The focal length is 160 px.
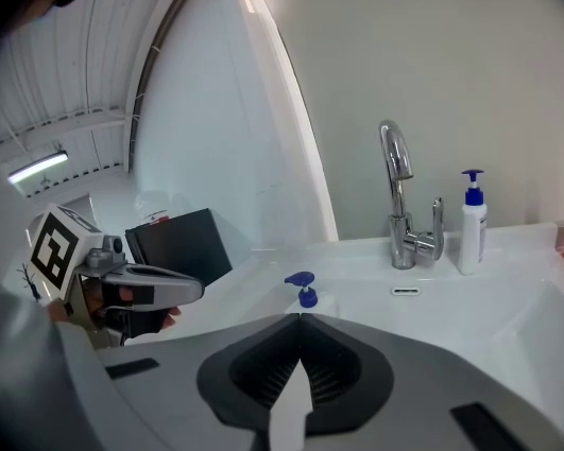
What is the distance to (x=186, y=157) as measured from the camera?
31.34 inches

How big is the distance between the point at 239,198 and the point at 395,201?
508mm

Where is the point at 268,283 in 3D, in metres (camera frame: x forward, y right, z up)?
(0.386, -0.036, -0.144)

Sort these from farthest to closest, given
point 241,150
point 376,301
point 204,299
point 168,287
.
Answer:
point 241,150
point 204,299
point 376,301
point 168,287

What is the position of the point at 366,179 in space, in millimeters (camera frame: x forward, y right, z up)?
(437, 255, 142)

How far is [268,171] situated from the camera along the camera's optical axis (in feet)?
1.538

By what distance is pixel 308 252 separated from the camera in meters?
0.438

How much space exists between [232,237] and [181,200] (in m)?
0.586

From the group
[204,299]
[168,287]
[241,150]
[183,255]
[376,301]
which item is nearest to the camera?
[168,287]

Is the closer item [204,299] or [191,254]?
[204,299]

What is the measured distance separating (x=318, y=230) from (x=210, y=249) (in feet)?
1.774

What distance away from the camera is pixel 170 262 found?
62.0 cm

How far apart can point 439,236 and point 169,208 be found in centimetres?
137.1

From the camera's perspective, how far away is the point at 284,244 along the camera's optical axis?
1.711ft

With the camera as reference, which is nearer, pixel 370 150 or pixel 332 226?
pixel 370 150

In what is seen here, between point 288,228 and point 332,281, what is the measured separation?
0.224 metres

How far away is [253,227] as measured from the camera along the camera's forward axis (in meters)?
0.595

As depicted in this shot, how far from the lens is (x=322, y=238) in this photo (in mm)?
517

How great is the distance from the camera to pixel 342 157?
0.465 m

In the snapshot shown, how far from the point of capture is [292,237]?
0.489 m

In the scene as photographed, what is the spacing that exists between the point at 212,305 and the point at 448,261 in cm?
52.6

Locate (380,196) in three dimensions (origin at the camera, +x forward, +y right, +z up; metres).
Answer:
(0.425, 0.295, 0.089)

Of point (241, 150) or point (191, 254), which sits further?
point (191, 254)
